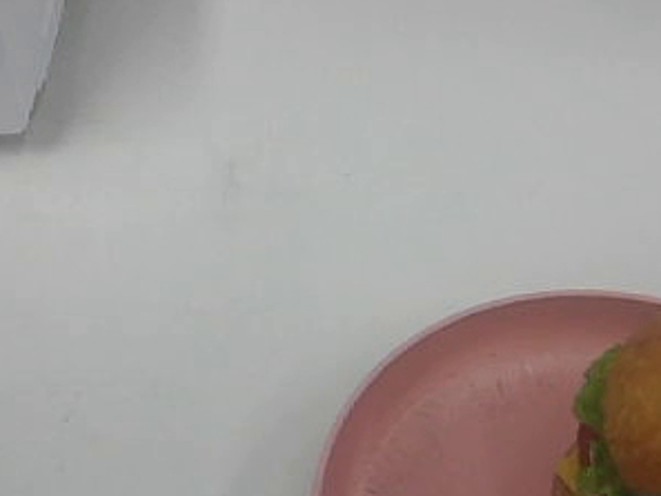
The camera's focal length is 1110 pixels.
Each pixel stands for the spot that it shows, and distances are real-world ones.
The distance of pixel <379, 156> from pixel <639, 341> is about 205 mm.
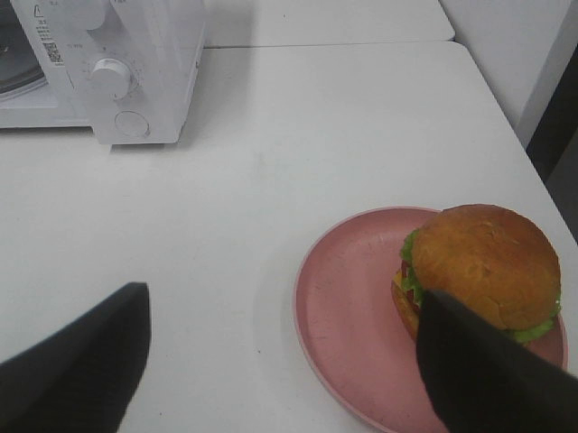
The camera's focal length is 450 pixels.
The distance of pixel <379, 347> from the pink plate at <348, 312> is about 38 mm.
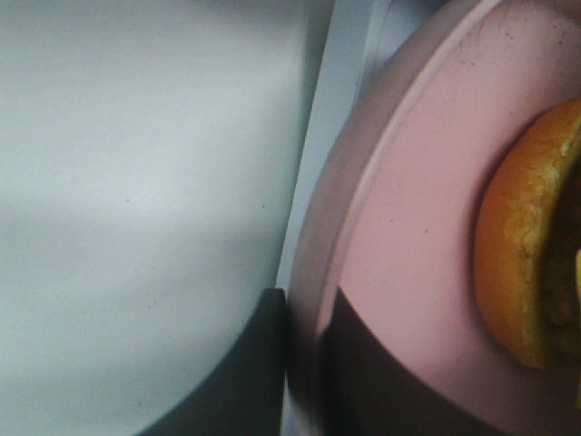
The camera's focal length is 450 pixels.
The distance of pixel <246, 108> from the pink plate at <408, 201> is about 107 mm.
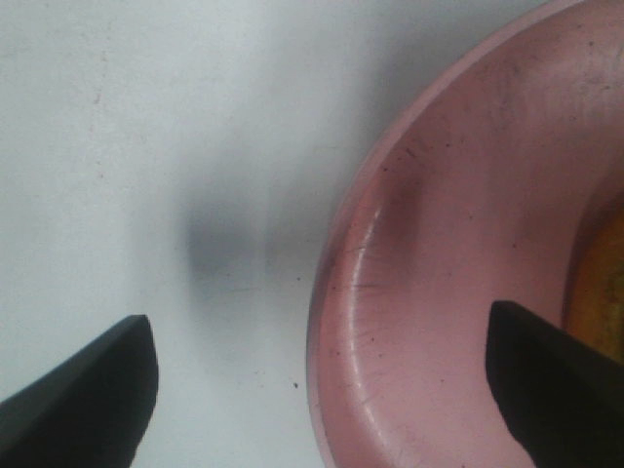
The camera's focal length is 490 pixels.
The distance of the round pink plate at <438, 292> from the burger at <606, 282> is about 51 mm.
